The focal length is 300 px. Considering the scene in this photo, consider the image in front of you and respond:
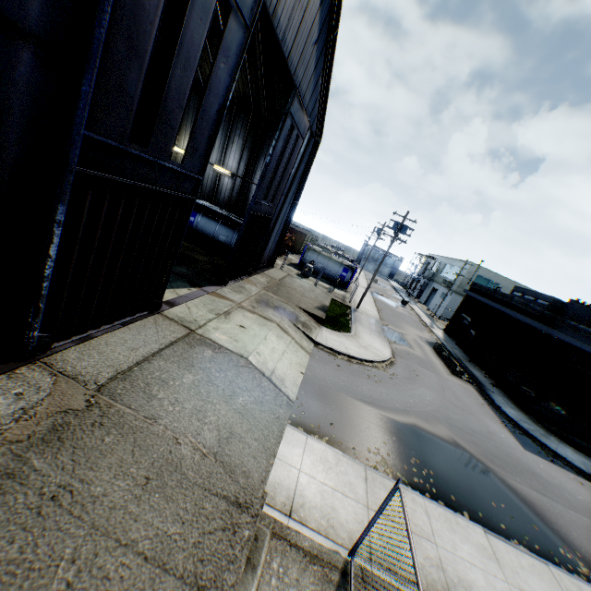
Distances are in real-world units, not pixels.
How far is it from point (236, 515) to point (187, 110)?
1083 inches

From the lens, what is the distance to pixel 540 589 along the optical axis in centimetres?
744

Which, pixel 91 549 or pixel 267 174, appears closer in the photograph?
pixel 91 549

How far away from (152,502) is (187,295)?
943 cm

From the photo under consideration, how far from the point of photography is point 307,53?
536 inches

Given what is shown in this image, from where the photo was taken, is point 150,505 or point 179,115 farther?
point 179,115

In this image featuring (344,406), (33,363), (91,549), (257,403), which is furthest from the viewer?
(344,406)

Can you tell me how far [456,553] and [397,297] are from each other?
47309 mm

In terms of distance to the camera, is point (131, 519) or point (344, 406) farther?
point (344, 406)

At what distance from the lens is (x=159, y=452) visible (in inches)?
234

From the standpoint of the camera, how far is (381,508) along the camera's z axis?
5.74m

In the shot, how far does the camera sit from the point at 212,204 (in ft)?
86.6

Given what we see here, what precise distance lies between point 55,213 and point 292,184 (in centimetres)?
1681

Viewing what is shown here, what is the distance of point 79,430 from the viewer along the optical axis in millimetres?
5660

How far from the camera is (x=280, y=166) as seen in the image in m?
16.8

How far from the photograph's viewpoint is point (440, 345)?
3039 cm

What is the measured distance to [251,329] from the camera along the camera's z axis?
1309 centimetres

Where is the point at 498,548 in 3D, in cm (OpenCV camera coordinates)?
(557, 694, 812)

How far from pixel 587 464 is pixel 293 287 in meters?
20.7

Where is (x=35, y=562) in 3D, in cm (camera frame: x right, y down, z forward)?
(-337, 346, 383)

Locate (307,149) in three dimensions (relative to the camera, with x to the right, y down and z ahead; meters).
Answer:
(0.89, -10.48, 21.16)

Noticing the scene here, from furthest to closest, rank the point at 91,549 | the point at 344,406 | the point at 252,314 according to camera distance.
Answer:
the point at 252,314, the point at 344,406, the point at 91,549

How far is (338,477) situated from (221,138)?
81.7ft
